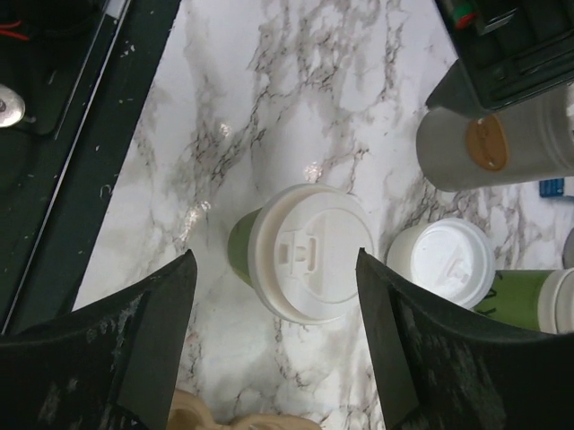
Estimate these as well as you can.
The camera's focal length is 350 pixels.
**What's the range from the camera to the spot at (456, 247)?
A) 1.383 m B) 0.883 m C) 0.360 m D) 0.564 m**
C) 0.360 m

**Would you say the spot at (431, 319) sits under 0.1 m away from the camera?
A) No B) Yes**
B) Yes

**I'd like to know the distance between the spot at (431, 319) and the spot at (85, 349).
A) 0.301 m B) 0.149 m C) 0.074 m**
C) 0.074 m

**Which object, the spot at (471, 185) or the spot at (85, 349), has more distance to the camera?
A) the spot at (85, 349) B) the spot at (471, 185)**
B) the spot at (471, 185)

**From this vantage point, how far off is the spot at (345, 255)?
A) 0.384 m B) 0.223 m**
B) 0.223 m

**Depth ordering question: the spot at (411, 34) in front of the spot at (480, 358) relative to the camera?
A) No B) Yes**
A) No

